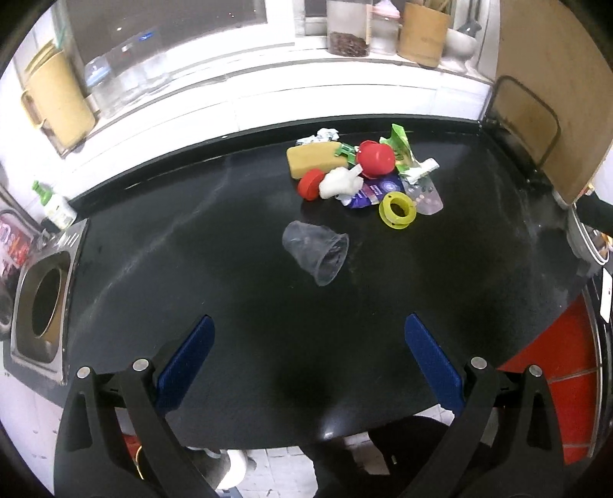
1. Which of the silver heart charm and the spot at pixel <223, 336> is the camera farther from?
Not found.
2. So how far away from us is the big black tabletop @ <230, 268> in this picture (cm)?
32
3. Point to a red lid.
<376, 159>
